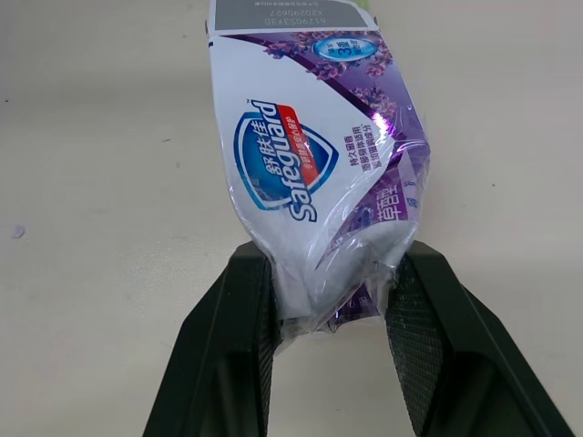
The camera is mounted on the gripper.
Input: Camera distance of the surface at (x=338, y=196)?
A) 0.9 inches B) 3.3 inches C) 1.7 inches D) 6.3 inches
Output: B
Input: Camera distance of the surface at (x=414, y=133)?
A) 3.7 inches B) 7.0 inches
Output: A
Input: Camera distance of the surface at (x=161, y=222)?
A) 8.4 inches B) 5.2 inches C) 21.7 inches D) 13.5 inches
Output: B
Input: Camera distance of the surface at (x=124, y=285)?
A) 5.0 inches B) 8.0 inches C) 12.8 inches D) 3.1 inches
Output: A
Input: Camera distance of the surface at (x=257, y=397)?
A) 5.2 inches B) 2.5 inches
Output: B
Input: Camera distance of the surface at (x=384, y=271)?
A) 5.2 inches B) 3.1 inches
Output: B
